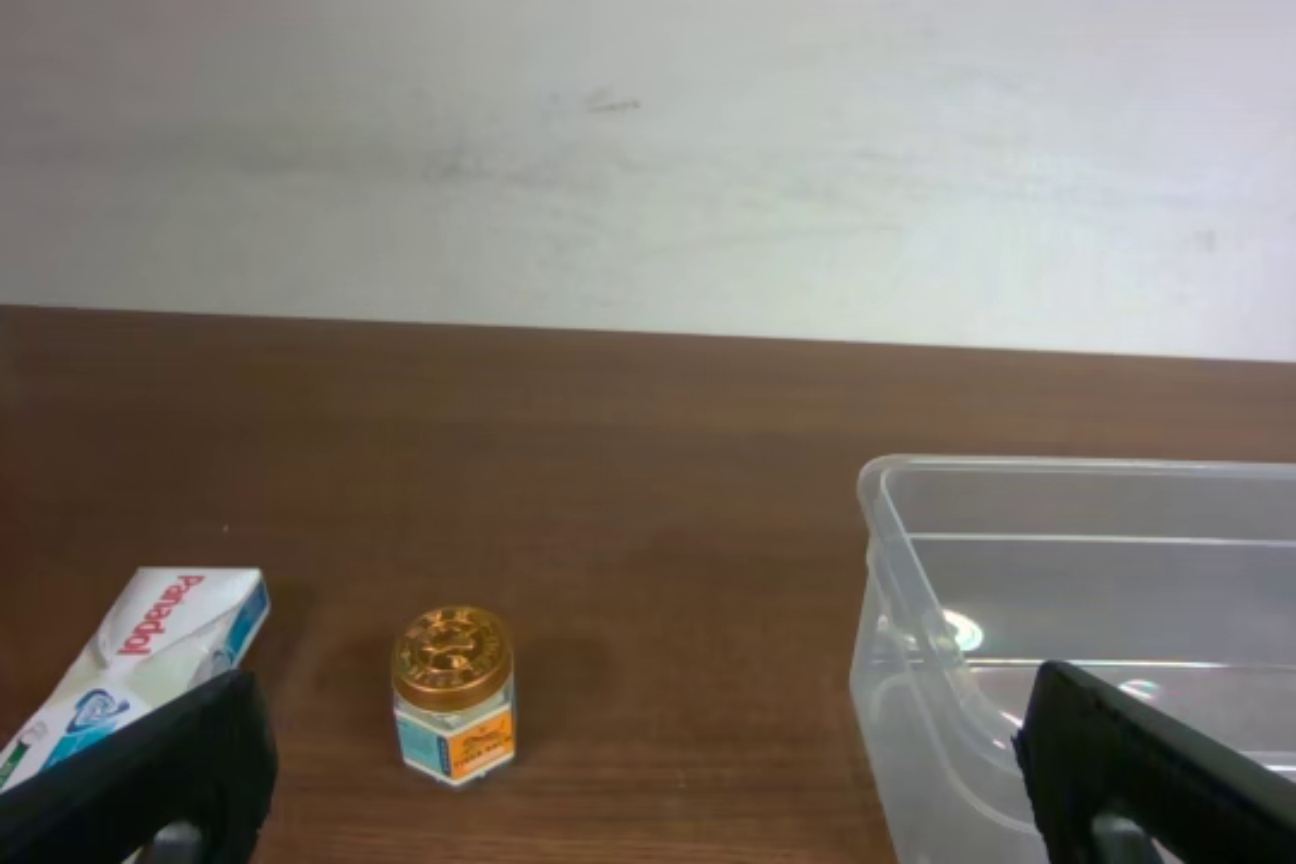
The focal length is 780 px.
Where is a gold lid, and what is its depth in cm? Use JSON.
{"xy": [452, 656], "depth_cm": 25.8}
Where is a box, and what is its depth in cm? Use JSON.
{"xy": [186, 615], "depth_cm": 29.2}
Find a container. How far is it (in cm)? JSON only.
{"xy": [1215, 579], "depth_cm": 30.9}
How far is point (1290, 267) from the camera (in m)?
0.599
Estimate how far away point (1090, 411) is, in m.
0.546
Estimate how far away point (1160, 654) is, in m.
0.329
